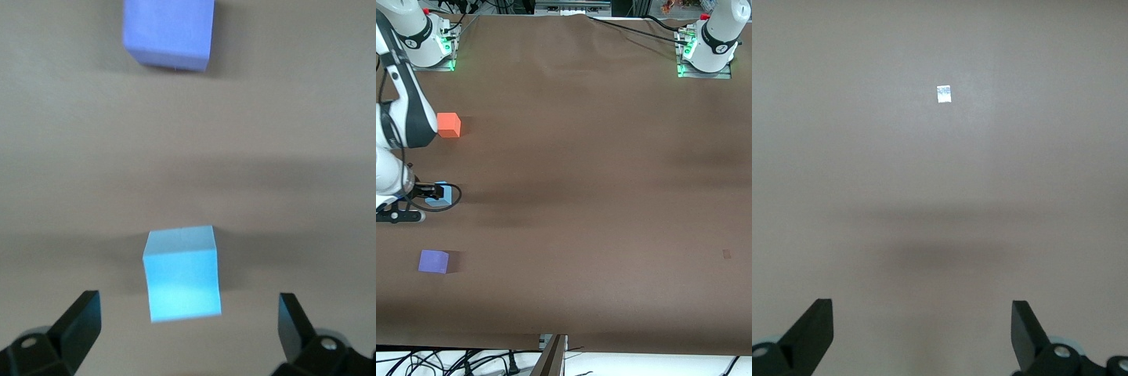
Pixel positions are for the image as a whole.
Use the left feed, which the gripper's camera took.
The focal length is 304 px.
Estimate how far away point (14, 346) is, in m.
0.103
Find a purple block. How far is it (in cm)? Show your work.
Pixel: (169, 33)
Edge pixels: (122, 32), (212, 36)
Size in pixels = sqrt((212 - 122)^2 + (36 - 32)^2) = 90 px
Actual size ≈ 6.2 cm
Distance from the camera = focal length * actual size / size in pixels = 304 * 6.2 / 90 = 20.9 cm
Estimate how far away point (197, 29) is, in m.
0.207
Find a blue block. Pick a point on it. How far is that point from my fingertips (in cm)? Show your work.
Where the fingertips would meet: at (192, 299), depth ≈ 16.4 cm
Blue block: at (182, 270), depth ≈ 24.6 cm
Ahead = object depth - fingertip depth = 24.6 - 16.4 = 8.2 cm
Right of the fingertips ≈ -1.3 cm
Down from the fingertips ≈ 0.6 cm
Straight-line distance = sqrt(ahead^2 + right^2 + down^2) = sqrt(8.2^2 + (-1.3)^2 + 0.6^2) = 8.3 cm
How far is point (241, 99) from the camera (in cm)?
27.8
